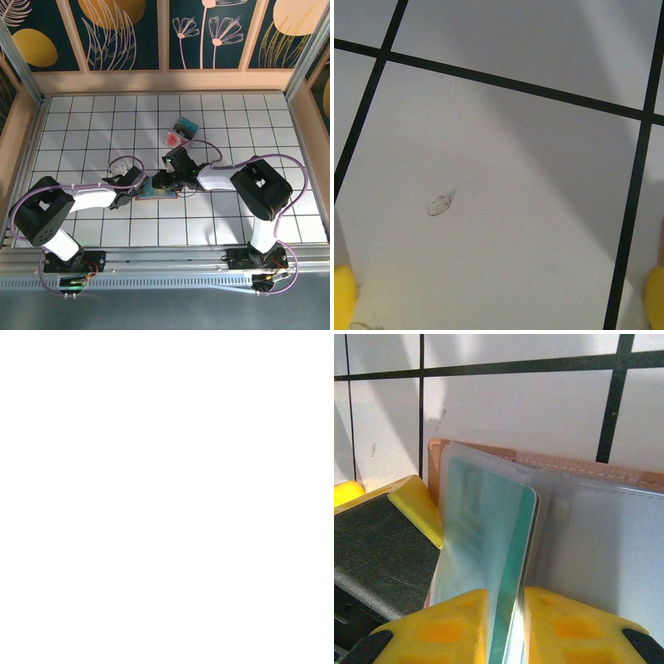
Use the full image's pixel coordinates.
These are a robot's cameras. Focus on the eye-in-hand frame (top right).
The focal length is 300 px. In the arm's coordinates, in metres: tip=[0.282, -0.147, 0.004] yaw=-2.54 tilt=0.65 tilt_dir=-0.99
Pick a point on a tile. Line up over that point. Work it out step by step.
Tile: pixel (442, 204)
Spot straight below the gripper: (501, 280)
Offset right in the picture ≈ -0.020 m
Offset up in the picture ≈ 0.025 m
Picture right, in the arm's axes = (cos(yaw), sin(yaw)) = (cos(-2.54), sin(-2.54)) = (-0.824, -0.566)
Picture up, in the arm's axes = (-sin(yaw), cos(yaw)) = (0.566, -0.824)
Move = offset right · picture right + offset up · picture up = -0.020 · (-0.824, -0.566) + 0.025 · (0.566, -0.824) = (0.031, -0.009) m
New position = tip + move = (0.282, -0.147) + (0.031, -0.009) = (0.313, -0.156) m
Distance to move = √(0.031² + (-0.009)²) = 0.032 m
Lined up to begin with (within 0.02 m)? 0.032 ≥ 0.02, so no
